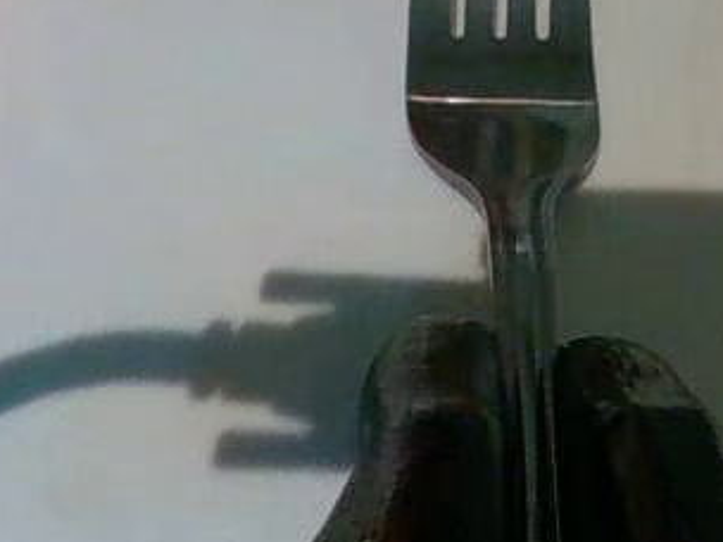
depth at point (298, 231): 12.1 cm
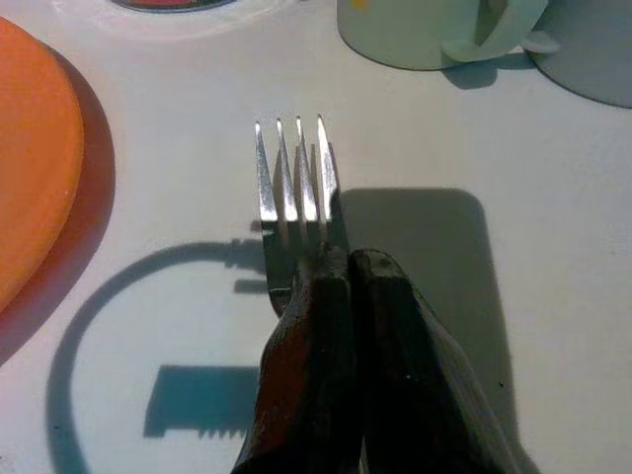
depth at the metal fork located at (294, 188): 13.5 cm
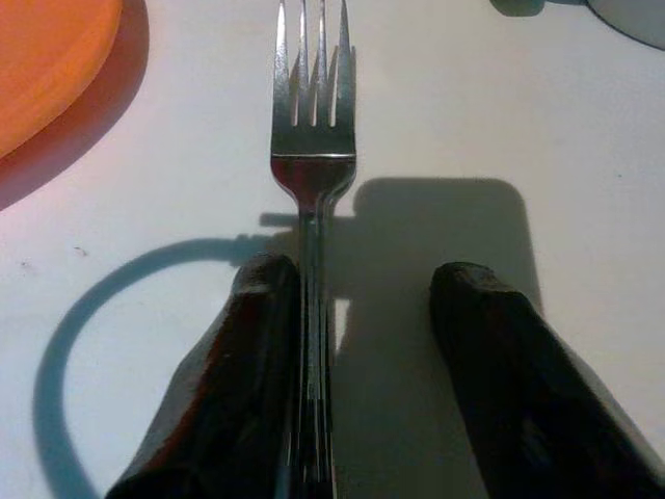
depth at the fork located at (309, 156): 12.6 cm
